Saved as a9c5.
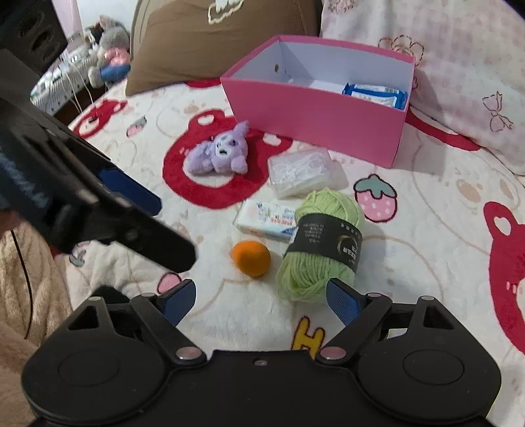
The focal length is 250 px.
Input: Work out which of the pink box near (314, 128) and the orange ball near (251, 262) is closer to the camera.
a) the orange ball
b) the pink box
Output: a)
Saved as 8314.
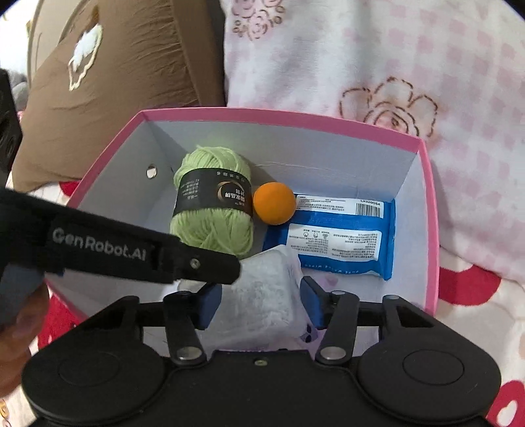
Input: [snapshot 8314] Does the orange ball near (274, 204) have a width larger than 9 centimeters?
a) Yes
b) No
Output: b)
